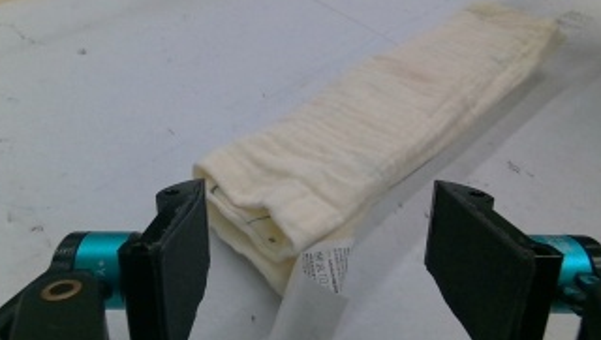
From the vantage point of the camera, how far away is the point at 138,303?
0.070 meters

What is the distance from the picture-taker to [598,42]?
1.237 feet

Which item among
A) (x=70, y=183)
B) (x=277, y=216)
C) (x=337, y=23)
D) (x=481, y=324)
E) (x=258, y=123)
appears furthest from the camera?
(x=337, y=23)

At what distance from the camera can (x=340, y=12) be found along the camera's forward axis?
35.4cm

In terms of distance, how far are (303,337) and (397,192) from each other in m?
0.122

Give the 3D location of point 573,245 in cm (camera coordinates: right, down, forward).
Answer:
(5.3, 1.5, 8.1)

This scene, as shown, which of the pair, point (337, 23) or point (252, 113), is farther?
point (337, 23)

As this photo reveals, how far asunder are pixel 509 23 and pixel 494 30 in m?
0.018

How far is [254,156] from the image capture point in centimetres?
19.0

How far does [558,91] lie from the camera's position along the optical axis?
0.312m

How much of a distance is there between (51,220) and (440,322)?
17.9 centimetres

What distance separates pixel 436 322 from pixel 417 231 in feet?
0.152

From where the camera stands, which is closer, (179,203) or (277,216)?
(179,203)

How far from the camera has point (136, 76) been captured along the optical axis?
26.0 centimetres

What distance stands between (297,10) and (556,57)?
0.711ft

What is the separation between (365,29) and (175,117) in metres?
0.181

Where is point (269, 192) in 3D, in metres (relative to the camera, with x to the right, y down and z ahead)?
(-0.013, 0.010, 0.170)

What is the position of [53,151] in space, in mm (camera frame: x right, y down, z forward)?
(-131, -10, 209)

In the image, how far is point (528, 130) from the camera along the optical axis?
27.4 cm

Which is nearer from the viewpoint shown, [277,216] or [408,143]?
[277,216]

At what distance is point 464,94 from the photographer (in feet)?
0.786

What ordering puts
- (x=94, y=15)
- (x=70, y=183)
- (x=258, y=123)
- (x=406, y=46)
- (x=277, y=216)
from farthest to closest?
(x=94, y=15) > (x=406, y=46) > (x=258, y=123) > (x=70, y=183) > (x=277, y=216)

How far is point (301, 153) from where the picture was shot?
19.2 cm
